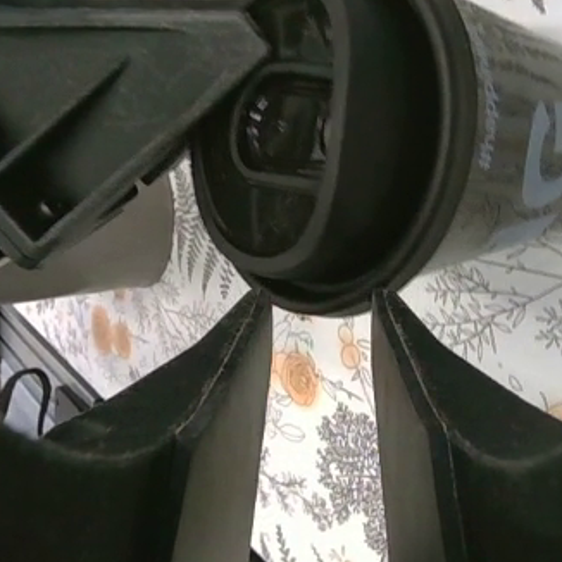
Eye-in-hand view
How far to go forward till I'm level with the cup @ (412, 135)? 1.1 inches along the approach axis.
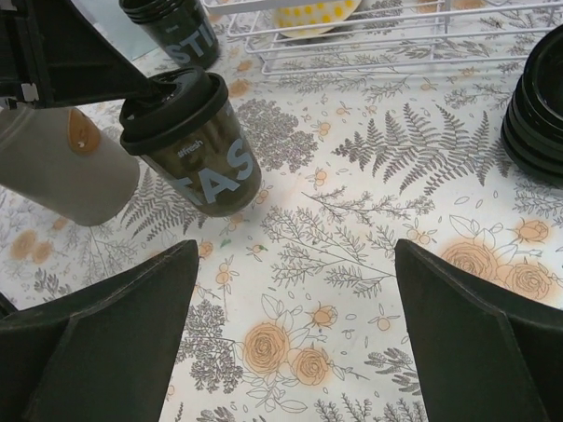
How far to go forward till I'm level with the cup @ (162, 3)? 13.6 inches along the approach axis.
